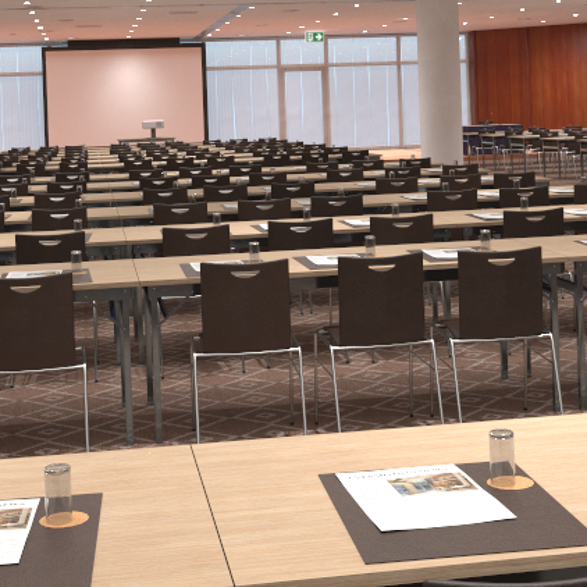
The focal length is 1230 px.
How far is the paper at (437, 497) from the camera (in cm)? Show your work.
Edges: (336, 475), (515, 516)
Physical size: about 39.5 cm
Size in pixels = sqrt((515 - 336)^2 + (516 - 475)^2) = 184 px
Distance = focal length * physical size / size in pixels = 1230 * 39.5 / 184 = 264.0 cm
